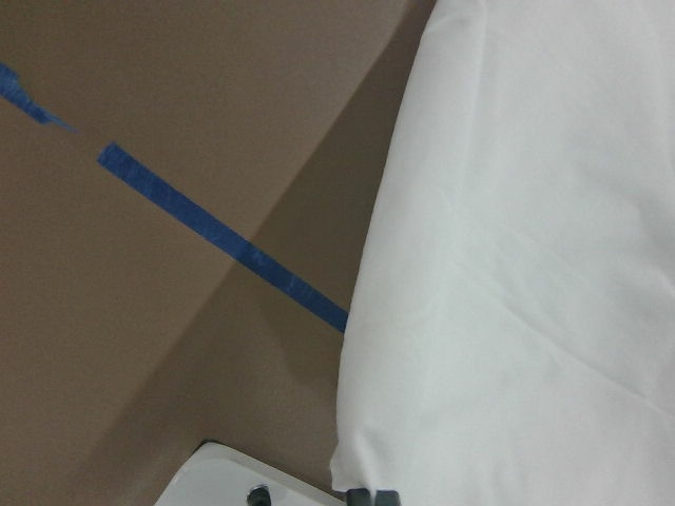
**How far back from the lens is point (539, 355), in cm?**
About 26.4 cm

**How far apart are point (170, 367) and point (615, 105) in real space, point to point, in cm?**
About 26.5 cm

**Which has the lower depth value, point (204, 480) or point (554, 384)?**
Point (204, 480)

**Estimate how far from the lens point (560, 35) is. Answer in cm.**
About 24.7 cm

**Does point (170, 367) appear closer to the camera than point (566, 116) in this picture?**
Yes

**How far away does point (615, 105) sit from the point where this was shot, in cm?**
About 26.5 cm

